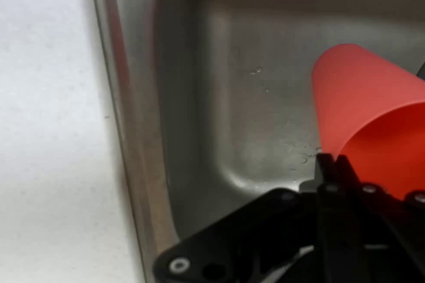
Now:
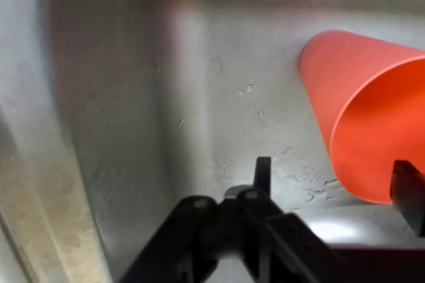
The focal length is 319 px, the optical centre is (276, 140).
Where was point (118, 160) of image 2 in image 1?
[173, 104]
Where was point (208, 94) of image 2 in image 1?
[229, 73]
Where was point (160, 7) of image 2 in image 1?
[199, 8]
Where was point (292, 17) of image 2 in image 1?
[292, 18]
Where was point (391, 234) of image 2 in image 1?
hidden
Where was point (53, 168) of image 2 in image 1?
[145, 96]
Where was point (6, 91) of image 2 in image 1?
[130, 50]
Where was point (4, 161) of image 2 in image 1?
[124, 88]
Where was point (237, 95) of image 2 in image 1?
[250, 75]
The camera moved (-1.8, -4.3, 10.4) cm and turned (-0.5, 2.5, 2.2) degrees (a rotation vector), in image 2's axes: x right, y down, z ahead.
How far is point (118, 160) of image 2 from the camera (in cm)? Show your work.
Same point in image 1: (173, 104)
Lens distortion: small
Without the rotation = (173, 104) rotated by (0.5, -2.5, -2.2) degrees = (156, 105)
Parallax in y = 105 - 160 = -55 px
Pixels from centre = 105 - 140 = -35 px
Depth = (focal length * move down - pixels from centre * move ahead) / parallax = (319 * (-4.3) - (-35) * 10.4) / (-55) = (-1371.7 - (-364)) / (-55) = -1007.7 / (-55) = 18.3 cm
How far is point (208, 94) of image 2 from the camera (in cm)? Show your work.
Same point in image 1: (229, 73)
Lens distortion: small
Without the rotation = (229, 73) rotated by (0.5, -2.5, -2.2) degrees = (212, 72)
Parallax in y = 72 - 94 = -22 px
Pixels from centre = 72 - 140 = -68 px
Depth = (focal length * move down - pixels from centre * move ahead) / parallax = (319 * (-4.3) - (-68) * 10.4) / (-22) = (-1371.7 - (-707.2)) / (-22) = -664.5 / (-22) = 30.2 cm
